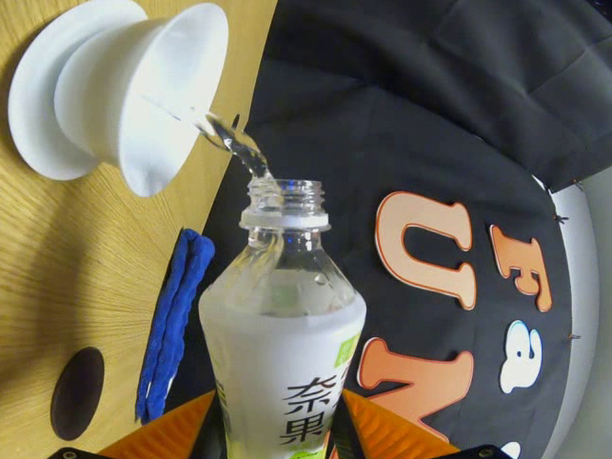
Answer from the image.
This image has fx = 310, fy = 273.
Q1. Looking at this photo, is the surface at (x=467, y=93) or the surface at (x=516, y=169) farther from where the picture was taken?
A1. That would be the surface at (x=516, y=169).

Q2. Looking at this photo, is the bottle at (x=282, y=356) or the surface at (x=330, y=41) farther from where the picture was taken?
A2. That would be the surface at (x=330, y=41).

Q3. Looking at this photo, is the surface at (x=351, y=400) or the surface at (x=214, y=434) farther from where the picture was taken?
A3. That would be the surface at (x=351, y=400).

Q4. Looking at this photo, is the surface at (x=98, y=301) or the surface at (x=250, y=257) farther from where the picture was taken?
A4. That would be the surface at (x=98, y=301).

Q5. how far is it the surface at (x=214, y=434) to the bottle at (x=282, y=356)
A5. It's about 5.9 cm.

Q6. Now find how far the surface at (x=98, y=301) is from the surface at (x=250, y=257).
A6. Approximately 12.8 cm.

